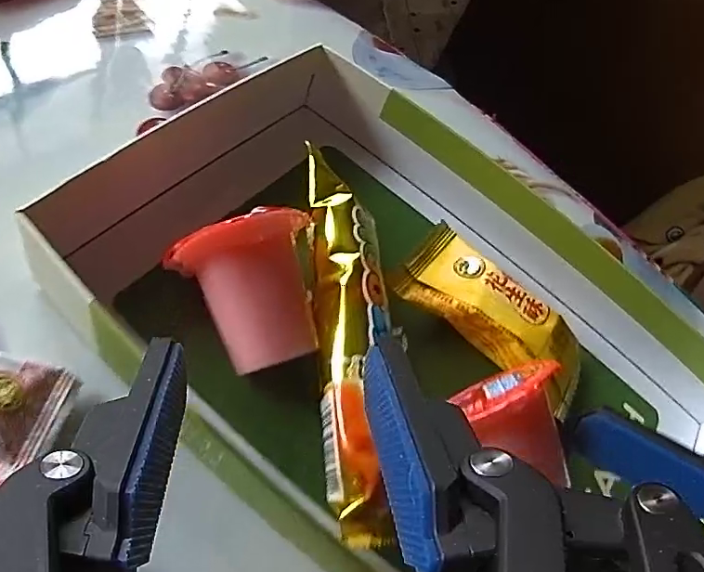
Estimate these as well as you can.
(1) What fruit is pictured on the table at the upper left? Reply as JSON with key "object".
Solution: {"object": "cherries"}
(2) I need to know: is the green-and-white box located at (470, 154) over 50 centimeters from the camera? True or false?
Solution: False
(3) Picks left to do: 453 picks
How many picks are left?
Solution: There are 453 picks left to do.
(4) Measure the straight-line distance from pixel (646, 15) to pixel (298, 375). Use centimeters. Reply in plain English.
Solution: About 84.7 centimeters apart.
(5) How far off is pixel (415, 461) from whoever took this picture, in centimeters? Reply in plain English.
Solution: Estimated at 8.8 centimeters.
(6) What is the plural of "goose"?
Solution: Geese
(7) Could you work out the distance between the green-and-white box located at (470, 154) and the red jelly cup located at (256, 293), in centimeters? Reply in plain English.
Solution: The distance is about 10.9 centimeters.
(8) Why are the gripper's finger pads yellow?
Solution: The finger pads are actually blue, not yellow.
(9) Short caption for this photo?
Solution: Gripper reaching over a box of snacks
